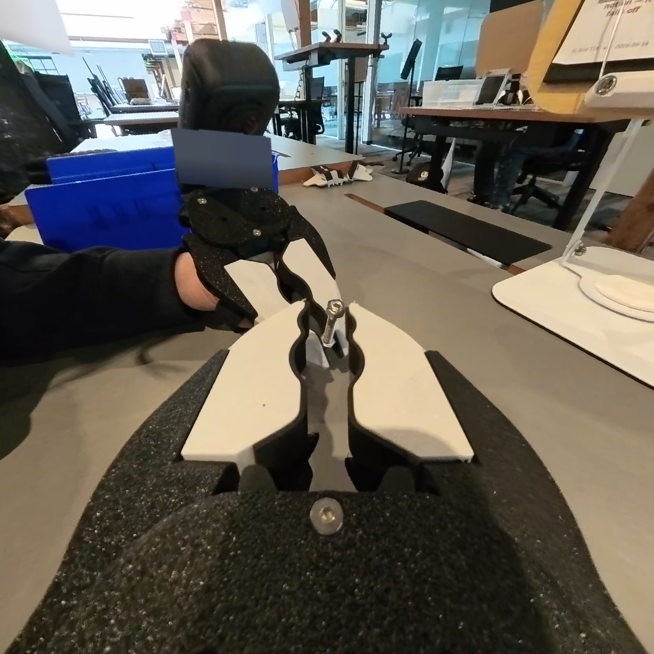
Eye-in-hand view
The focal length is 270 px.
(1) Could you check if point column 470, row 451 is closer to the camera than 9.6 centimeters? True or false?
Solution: True
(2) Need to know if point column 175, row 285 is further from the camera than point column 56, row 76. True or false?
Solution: False
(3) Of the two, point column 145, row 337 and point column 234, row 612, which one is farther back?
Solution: Point column 145, row 337
